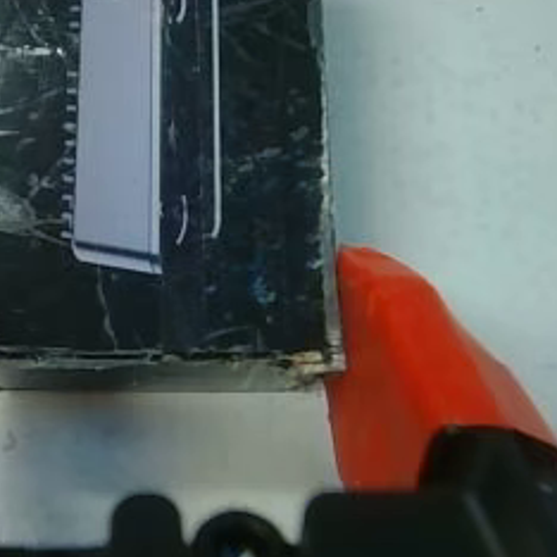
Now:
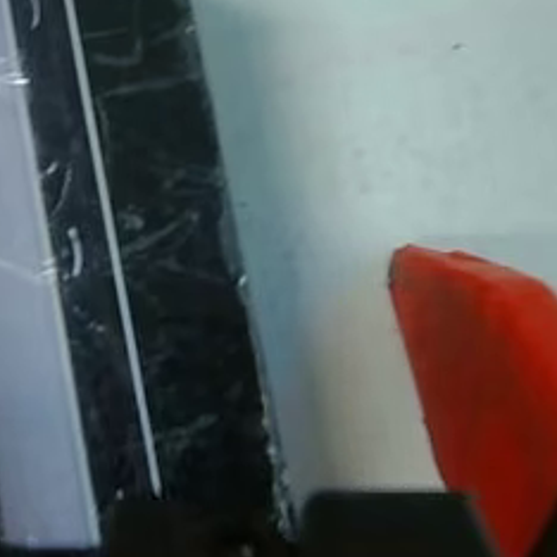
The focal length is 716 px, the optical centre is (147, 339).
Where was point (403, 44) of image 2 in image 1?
[447, 12]
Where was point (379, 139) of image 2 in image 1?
[421, 69]
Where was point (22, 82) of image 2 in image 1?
out of view
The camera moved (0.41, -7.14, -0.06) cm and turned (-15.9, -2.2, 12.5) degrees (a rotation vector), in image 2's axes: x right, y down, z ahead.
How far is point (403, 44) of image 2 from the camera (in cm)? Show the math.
Match in image 1: (447, 12)
Lens distortion: small
Corrected for the turn = (447, 12) rotated by (15.9, 2.2, -12.5) degrees = (427, -360)
Shift in y = -360 - 44 = -404 px
Pixels from centre = -360 - 339 = -699 px
Depth = (focal length × move down - pixels from centre × move ahead) / shift = (716 × (-7.14) - (-699) × (-0.06)) / (-404) = (-5112.24 - 41.94) / (-404) = -5154.18 / (-404) = 12.8 cm
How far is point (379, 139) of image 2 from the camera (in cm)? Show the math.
Match in image 1: (421, 69)
Lens distortion: small
Corrected for the turn = (421, 69) rotated by (15.9, 2.2, -12.5) degrees = (403, -270)
Shift in y = -270 - 139 = -409 px
Pixels from centre = -270 - 339 = -609 px
Depth = (focal length × move down - pixels from centre × move ahead) / shift = (716 × (-7.14) - (-609) × (-0.06)) / (-409) = (-5112.24 - 36.54) / (-409) = -5148.78 / (-409) = 12.6 cm
